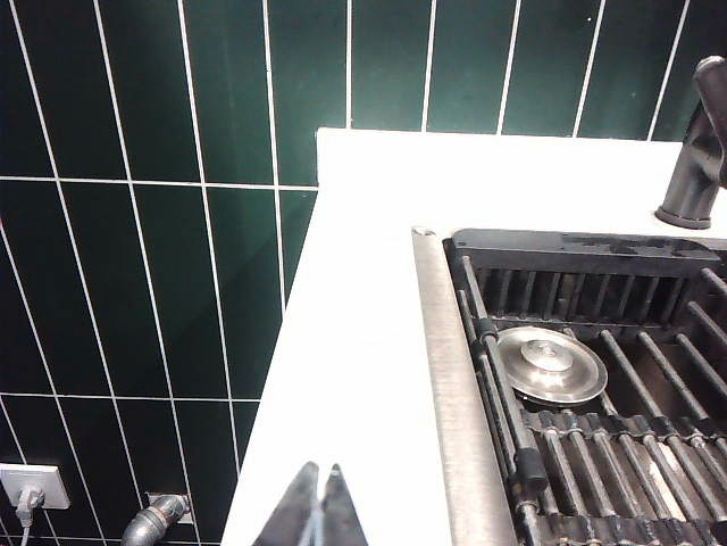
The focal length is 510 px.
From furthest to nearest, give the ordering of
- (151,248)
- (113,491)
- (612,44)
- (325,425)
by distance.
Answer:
(113,491), (151,248), (612,44), (325,425)

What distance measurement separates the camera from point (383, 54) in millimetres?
500

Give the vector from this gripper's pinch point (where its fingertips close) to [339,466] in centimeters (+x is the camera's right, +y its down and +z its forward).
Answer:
(-0.6, 4.5, 12.9)

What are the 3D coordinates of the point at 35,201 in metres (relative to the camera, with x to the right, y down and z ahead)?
(-0.371, -0.080, 0.569)

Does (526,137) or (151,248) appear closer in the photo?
(526,137)

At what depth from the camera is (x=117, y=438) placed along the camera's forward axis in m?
0.728

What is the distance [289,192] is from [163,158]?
13.5 centimetres

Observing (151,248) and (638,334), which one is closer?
(638,334)

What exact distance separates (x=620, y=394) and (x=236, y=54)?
1.476 feet

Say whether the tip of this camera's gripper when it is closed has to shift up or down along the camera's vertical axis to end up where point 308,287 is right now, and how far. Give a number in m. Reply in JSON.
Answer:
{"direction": "up", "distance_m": 0.029}

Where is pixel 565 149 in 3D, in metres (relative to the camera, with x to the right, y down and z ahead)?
(0.197, -0.128, 0.531)

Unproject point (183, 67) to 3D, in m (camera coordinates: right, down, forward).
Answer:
(-0.185, -0.201, 0.505)

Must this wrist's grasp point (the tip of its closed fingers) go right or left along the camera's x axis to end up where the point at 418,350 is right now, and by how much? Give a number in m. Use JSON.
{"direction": "right", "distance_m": 0.035}

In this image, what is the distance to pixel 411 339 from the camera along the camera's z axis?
12.07 inches

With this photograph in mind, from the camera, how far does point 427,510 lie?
0.207m

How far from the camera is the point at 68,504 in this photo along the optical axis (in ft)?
2.585

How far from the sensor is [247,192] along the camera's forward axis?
0.561 metres

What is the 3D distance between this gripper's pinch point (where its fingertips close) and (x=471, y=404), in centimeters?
17.5

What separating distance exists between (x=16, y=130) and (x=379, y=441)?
52.7 cm

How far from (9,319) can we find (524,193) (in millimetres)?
633

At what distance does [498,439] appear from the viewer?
0.259 metres

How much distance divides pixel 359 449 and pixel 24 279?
56.3 cm

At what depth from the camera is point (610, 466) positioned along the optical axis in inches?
12.49

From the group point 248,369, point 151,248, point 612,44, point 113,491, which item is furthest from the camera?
point 113,491

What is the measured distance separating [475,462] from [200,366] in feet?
1.711

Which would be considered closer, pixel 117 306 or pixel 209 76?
pixel 209 76

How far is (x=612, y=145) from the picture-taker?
53.0 cm
